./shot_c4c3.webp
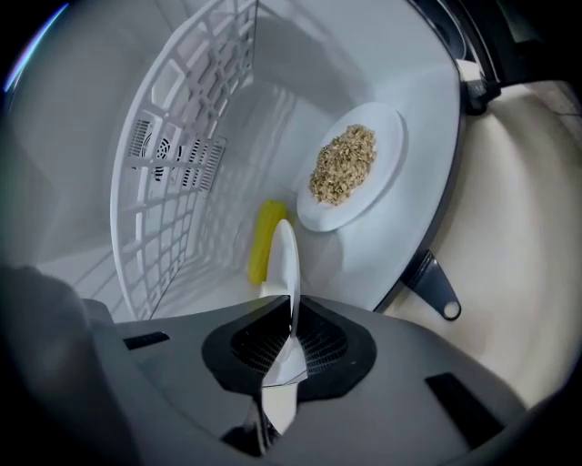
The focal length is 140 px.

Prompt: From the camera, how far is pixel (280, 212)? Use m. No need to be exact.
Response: Approx. 0.21m

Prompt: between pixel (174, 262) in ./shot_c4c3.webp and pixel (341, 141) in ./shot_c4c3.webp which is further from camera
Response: Pixel (174, 262) in ./shot_c4c3.webp

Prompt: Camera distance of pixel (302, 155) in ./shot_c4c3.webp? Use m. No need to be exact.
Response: Approx. 0.21m

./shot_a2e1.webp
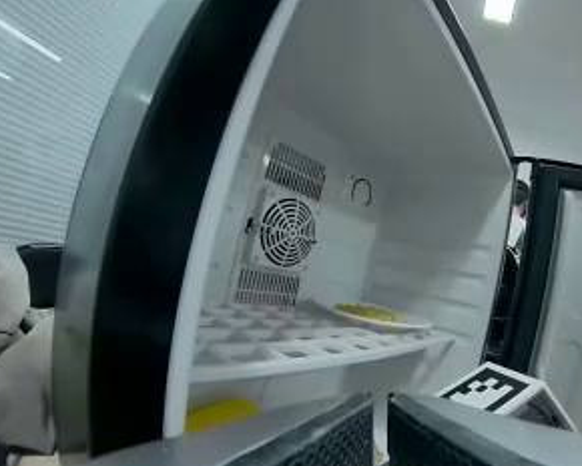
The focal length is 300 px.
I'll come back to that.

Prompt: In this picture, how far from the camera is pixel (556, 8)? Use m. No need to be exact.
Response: Approx. 1.68m

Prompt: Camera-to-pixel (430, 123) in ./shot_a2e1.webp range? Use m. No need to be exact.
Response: Approx. 0.28m

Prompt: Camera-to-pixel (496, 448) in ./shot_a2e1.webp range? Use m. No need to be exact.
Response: Approx. 0.05m

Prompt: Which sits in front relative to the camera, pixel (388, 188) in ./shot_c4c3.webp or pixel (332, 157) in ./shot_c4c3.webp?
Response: Pixel (388, 188) in ./shot_c4c3.webp

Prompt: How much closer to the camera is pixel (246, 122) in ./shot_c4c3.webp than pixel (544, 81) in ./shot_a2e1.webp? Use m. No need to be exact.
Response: 1.88m

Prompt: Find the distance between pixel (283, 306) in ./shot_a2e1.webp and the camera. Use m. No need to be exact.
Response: Approx. 0.37m

